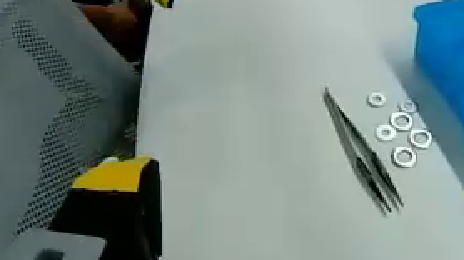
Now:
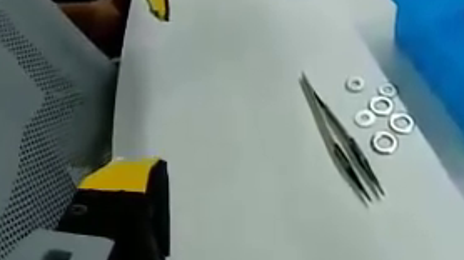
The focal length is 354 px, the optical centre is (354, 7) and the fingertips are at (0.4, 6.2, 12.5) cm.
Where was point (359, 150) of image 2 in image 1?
[380, 163]
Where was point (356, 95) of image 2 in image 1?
[377, 111]
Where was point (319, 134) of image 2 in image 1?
[342, 148]
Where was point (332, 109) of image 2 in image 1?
[355, 124]
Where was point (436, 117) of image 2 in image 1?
[453, 133]
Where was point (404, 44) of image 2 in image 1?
[424, 62]
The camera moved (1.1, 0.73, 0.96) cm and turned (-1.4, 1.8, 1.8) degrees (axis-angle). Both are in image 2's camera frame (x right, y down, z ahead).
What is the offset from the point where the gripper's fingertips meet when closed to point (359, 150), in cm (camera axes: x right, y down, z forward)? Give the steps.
In image 1: (380, 163)
Lens distortion: too large to triangulate
Depth by eye ≈ 23.5 cm
Right of the camera ≈ 0.4 cm
Down from the camera ≈ 10.0 cm
Offset = (right, down, depth) - fingertips = (0.4, 10.0, 23.5) - (0.4, 6.2, 12.5) = (0.0, 3.8, 11.0) cm
Is that point where the fingertips would close? no
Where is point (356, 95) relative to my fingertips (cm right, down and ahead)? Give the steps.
In image 1: (377, 111)
Lens distortion: small
Without the rotation = (377, 111) rotated by (1.4, -1.8, -1.8) degrees = (369, 101)
Disparity in x = 369 - 356 = 13 px
Pixels from centre = 369 - 354 = 15 px
Depth = (focal length × move right - pixels from centre × move ahead) / disparity = (354 × 1.1 - 15 × 0.96) / 13 = (389.4 - 14.4) / 13 = 375 / 13 = 28.8 cm
Right of the camera ≈ 0.1 cm
Down from the camera ≈ 7.3 cm
Offset = (right, down, depth) - fingertips = (0.1, 7.3, 28.8) - (0.4, 6.2, 12.5) = (-0.3, 1.1, 16.3) cm
Is that point where the fingertips would close? no
